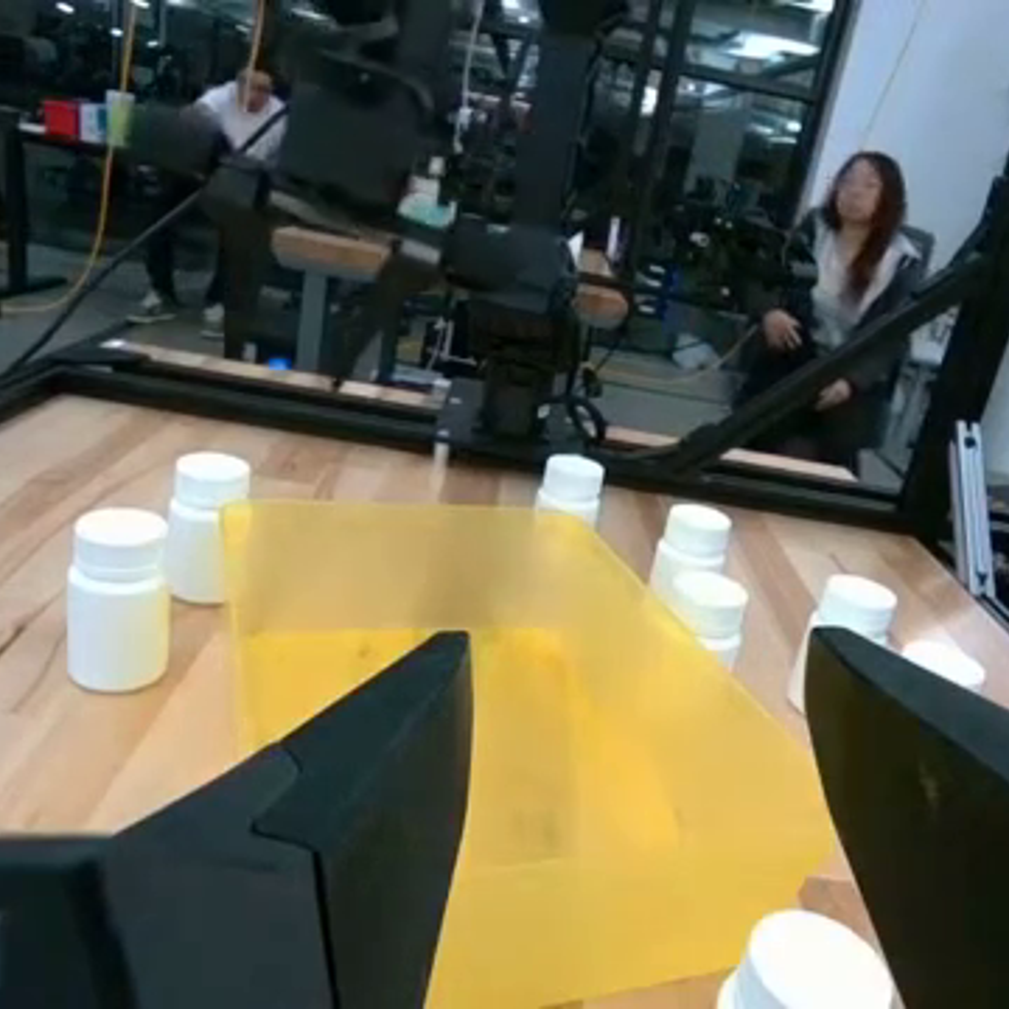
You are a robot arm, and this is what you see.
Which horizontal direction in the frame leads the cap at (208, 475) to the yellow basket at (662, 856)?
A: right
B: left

A: right

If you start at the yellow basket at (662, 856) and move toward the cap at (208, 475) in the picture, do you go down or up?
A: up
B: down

A: up

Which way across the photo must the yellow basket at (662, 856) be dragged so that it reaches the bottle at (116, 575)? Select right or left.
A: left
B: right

A: left

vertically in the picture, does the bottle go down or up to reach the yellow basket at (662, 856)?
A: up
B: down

B: down

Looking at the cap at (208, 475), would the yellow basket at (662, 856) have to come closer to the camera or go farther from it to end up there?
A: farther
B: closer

A: farther

